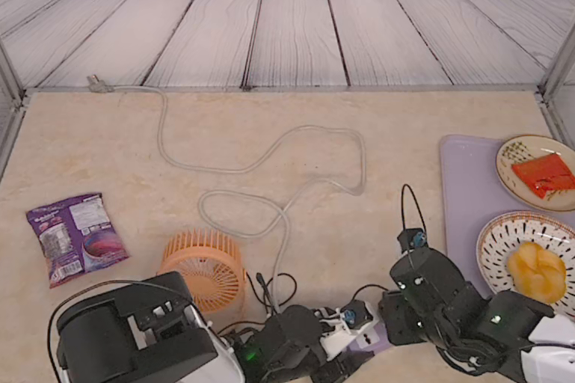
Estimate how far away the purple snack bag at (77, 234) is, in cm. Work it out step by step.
Physical span: about 13.0 cm
Endpoints: (40, 248), (114, 220)
Span in pixels = sqrt((114 - 40)^2 + (248 - 220)^2) = 79 px
Focal length: about 560 px
Depth = focal length * physical span / span in pixels = 560 * 13.0 / 79 = 92.2 cm
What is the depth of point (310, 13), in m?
1.120
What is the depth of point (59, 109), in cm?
122.3
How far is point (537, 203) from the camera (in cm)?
102.7
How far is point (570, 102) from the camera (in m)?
1.215
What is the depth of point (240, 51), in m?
1.186
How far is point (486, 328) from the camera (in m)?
0.584
